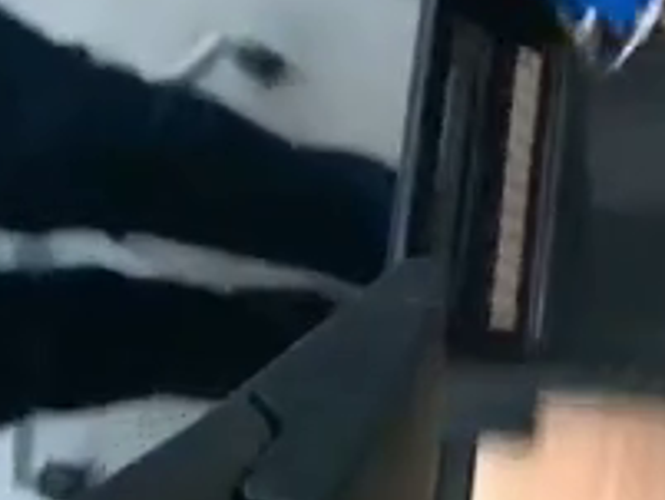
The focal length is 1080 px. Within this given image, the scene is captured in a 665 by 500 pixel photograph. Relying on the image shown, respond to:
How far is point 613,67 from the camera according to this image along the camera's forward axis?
11.36 inches

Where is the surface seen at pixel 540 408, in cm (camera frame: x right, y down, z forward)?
(5.6, 4.2, 28.8)

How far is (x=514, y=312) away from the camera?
287 mm

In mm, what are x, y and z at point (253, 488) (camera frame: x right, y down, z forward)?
(-4, 14, 65)

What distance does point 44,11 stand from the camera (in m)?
1.85

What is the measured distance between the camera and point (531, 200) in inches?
11.55

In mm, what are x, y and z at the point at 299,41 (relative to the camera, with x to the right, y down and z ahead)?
(-44, -291, 1498)

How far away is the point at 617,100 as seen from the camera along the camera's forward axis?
28.9 centimetres

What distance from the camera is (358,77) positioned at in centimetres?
141.7

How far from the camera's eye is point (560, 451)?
0.28m

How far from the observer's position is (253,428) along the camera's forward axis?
0.07 metres

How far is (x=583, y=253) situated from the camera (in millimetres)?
287
